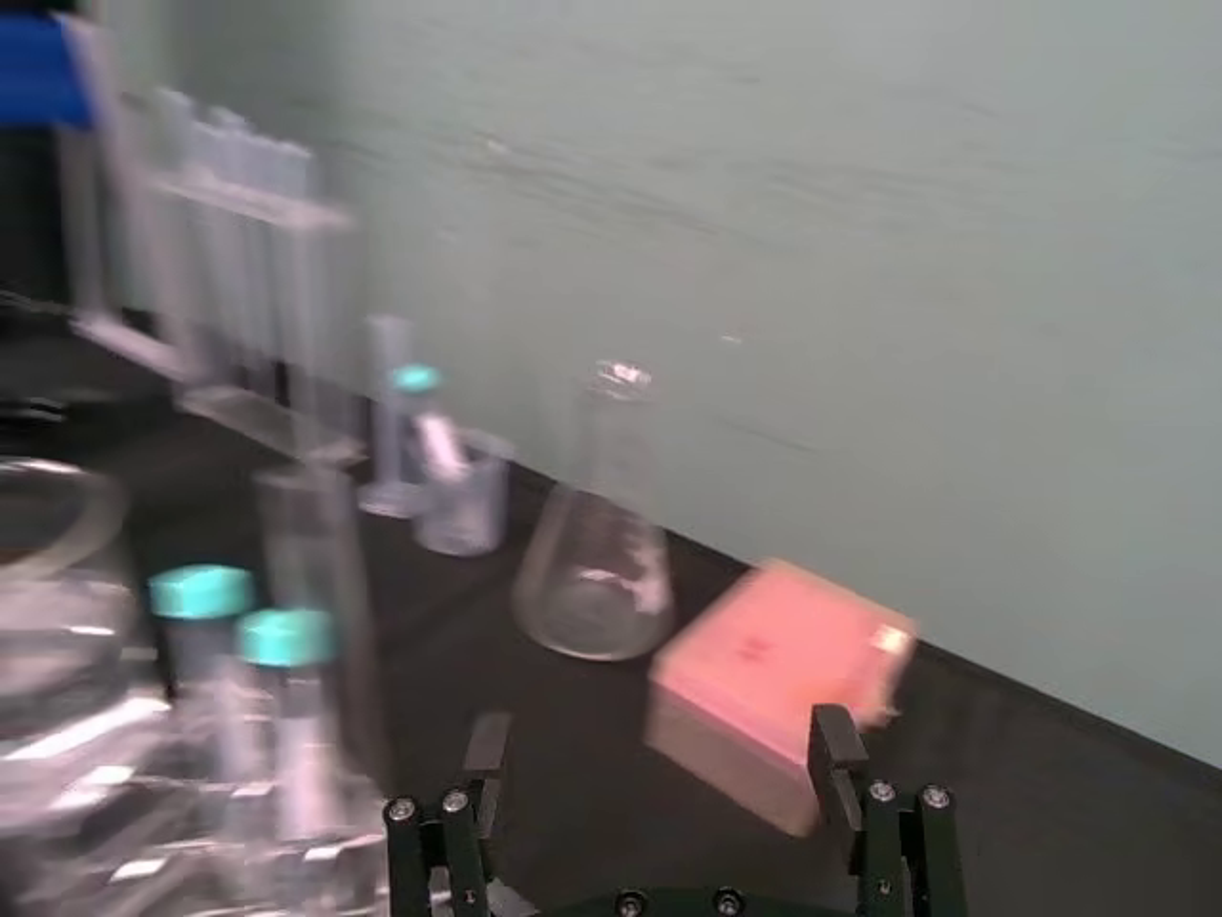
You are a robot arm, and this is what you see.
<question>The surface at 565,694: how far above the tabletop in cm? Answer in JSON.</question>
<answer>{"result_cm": 0.0}</answer>
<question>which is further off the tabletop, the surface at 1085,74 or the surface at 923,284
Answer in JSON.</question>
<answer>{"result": "surface at 1085,74"}</answer>
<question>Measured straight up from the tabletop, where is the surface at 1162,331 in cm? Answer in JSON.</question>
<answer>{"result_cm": 17.4}</answer>
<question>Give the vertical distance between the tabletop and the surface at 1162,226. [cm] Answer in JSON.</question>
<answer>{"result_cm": 24.2}</answer>
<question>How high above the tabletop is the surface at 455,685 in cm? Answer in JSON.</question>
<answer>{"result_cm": 0.0}</answer>
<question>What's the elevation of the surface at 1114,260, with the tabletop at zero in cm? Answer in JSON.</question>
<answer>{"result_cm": 21.3}</answer>
